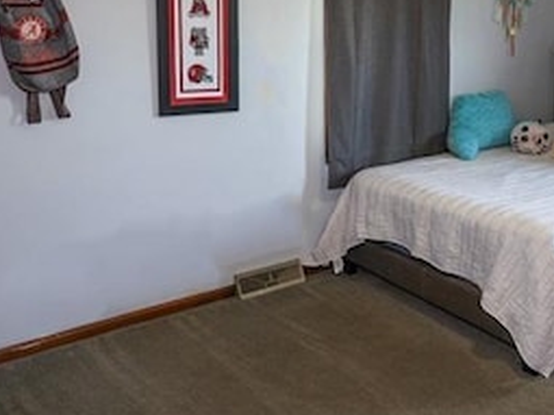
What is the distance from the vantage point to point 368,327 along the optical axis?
3.17m

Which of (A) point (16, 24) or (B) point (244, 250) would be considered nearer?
(A) point (16, 24)

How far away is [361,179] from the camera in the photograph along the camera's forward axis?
360 cm

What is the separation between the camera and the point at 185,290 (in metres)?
3.50

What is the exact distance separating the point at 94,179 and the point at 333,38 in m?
1.39

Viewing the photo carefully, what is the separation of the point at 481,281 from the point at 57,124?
6.35 feet

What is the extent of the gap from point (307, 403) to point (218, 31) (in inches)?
68.4

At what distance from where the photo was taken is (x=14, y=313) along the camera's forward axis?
310 cm

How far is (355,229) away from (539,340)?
4.29 feet

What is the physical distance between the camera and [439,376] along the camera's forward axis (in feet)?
8.87

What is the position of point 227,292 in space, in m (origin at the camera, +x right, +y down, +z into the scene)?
(-0.23, 0.43, 3.60)

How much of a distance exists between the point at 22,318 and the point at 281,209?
50.8 inches

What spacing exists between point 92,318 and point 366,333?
1248mm

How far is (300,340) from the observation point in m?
3.10

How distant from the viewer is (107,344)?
320 cm

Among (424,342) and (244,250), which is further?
(244,250)

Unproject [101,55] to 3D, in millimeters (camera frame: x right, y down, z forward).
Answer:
(-733, -667, 2990)

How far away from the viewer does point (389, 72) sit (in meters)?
3.71

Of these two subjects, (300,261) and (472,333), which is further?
(300,261)

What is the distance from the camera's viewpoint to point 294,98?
3542 millimetres

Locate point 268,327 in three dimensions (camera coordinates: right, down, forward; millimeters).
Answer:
(-15, 553, 3248)
